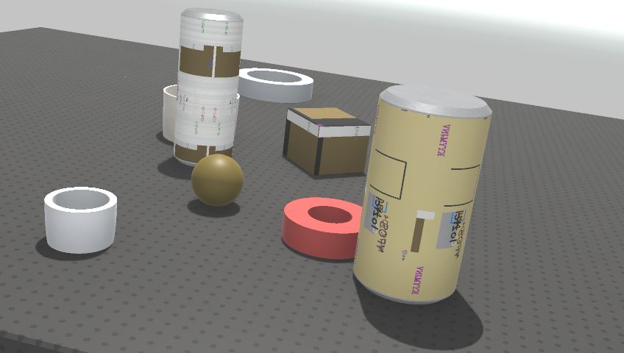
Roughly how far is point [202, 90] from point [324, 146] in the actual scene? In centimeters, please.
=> 11.9 cm
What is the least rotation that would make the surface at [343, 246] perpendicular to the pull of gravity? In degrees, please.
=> 90°
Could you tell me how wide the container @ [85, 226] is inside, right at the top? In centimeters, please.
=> 3.5 cm
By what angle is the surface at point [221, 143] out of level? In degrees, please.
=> 90°
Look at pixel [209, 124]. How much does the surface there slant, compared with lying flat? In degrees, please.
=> 90°
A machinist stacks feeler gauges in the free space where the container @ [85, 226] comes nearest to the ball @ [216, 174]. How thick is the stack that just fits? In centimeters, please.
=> 7.3 cm
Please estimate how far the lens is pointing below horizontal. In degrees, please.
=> 19°
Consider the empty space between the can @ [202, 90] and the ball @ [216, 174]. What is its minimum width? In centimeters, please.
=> 6.3 cm
